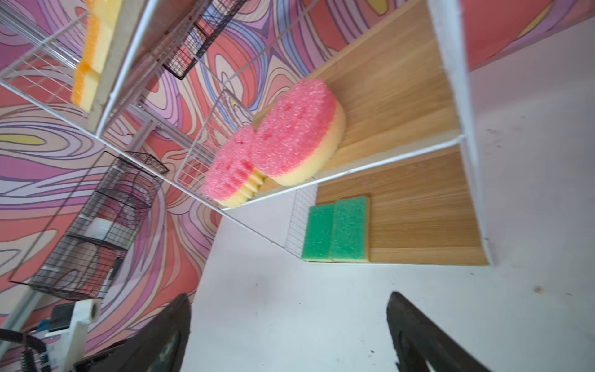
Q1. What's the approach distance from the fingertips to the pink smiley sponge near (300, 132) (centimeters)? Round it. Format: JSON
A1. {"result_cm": 12}

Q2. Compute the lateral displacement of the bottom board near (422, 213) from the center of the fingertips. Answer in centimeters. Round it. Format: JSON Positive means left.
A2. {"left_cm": -22}

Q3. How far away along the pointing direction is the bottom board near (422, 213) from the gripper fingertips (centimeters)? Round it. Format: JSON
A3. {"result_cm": 23}

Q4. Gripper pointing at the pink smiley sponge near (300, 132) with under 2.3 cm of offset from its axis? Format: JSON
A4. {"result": false}

